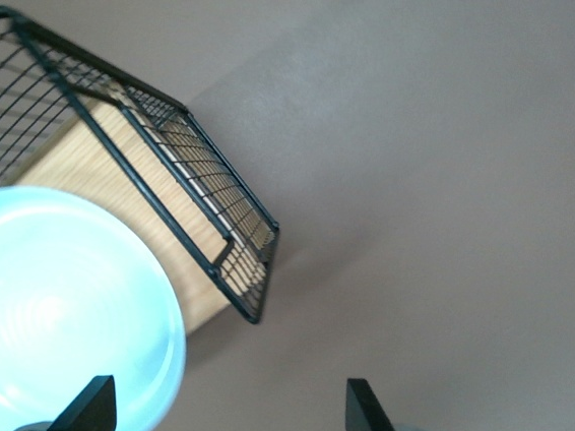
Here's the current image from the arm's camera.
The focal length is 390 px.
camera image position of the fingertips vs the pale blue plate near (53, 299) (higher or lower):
lower
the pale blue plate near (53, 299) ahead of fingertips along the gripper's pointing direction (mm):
91
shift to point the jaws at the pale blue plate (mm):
left: 122; up: 15
